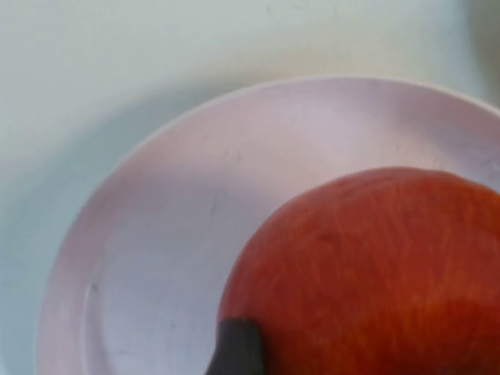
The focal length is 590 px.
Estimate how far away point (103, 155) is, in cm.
19.5
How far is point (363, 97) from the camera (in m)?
0.17
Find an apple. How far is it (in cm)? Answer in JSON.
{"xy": [382, 272], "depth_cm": 9.9}
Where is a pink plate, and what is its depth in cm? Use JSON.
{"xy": [148, 265], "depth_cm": 20.4}
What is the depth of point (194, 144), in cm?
18.3
